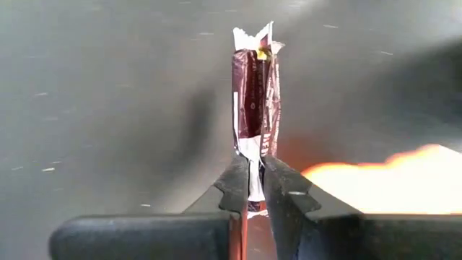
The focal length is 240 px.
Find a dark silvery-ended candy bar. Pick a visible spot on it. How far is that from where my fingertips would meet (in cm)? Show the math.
Where the fingertips would meet: at (253, 168), depth: about 10.9 cm
Dark silvery-ended candy bar: at (255, 67), depth: about 11.3 cm
Ahead = object depth - fingertip depth = 11.3 - 10.9 = 0.4 cm
Right of the fingertips: about 0.2 cm
Down from the fingertips: about -4.8 cm
Total distance = sqrt(ahead^2 + right^2 + down^2) = sqrt(0.4^2 + 0.2^2 + (-4.8)^2) = 4.8 cm
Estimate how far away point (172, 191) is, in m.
0.17
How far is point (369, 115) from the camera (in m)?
0.22
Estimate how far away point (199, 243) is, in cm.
3.5
